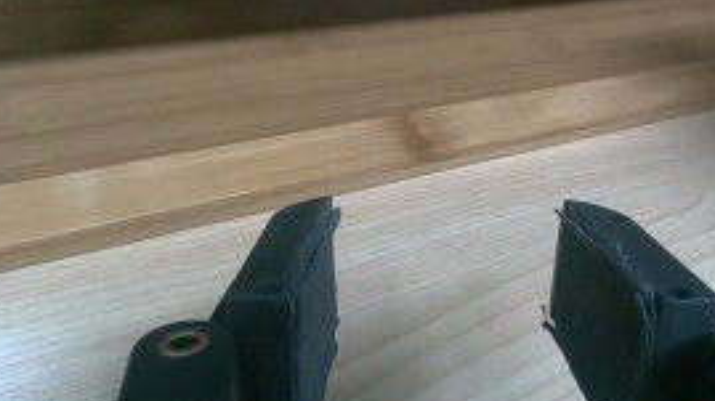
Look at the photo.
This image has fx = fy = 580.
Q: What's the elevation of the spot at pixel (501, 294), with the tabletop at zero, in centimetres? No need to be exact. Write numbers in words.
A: zero centimetres
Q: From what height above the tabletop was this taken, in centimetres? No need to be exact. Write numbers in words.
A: fourteen centimetres
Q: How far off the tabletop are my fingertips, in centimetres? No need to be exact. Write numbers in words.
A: four centimetres
